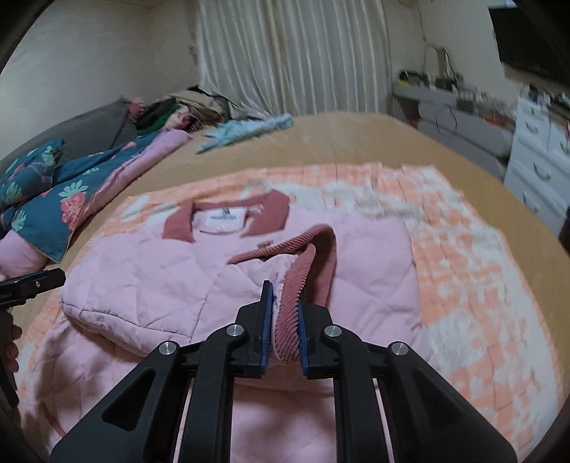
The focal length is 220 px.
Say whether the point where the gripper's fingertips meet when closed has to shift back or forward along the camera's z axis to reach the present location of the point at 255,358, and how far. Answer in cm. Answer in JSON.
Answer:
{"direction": "back", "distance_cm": 6.6}

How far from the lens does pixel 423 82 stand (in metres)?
1.654

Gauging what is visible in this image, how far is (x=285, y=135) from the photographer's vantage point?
905mm

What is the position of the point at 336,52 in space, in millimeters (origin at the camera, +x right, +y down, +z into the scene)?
(597, -2030, 1768)

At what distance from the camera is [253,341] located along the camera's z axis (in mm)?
70

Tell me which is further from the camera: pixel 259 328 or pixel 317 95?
pixel 317 95

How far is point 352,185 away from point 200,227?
0.308 meters

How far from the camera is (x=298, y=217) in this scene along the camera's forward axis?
0.336 m

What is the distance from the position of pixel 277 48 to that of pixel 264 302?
2667 mm

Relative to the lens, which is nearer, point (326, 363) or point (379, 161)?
point (326, 363)

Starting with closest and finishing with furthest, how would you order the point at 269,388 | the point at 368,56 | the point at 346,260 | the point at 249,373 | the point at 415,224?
the point at 249,373
the point at 269,388
the point at 346,260
the point at 415,224
the point at 368,56

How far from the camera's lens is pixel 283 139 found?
0.852 m

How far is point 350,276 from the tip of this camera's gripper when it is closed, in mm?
93

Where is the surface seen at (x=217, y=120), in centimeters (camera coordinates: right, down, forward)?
(-70.6, -122.0, 206.1)

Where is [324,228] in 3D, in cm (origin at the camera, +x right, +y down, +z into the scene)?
(3.3, -0.4, 17.0)

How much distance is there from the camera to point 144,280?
0.186 m

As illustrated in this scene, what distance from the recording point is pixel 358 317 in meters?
0.166

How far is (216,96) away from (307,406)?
2.635m

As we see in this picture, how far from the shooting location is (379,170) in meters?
0.468

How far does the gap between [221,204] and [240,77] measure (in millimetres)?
2398

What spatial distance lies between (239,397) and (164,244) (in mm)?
184

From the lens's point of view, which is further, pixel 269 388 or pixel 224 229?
pixel 224 229

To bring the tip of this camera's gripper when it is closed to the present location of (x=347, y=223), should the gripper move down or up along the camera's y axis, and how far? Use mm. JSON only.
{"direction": "up", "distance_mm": 50}

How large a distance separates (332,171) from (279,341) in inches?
17.73

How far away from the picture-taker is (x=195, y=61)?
74.96 inches

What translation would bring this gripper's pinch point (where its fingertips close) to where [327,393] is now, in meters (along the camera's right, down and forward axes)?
(0.035, 0.091, 0.009)

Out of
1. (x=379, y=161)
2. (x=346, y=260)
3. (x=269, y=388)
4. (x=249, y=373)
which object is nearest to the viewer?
(x=249, y=373)
